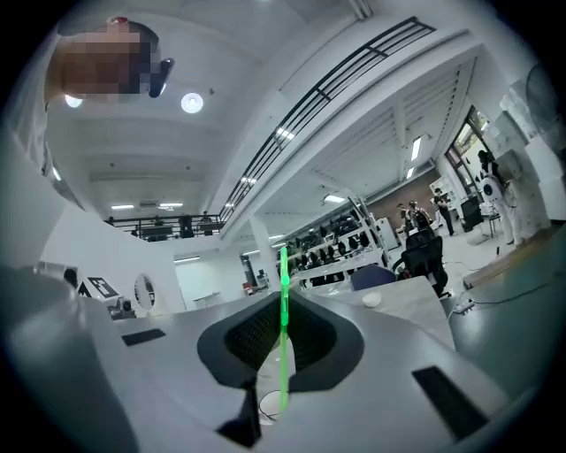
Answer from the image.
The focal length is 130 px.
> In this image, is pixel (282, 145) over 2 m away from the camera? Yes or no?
Yes
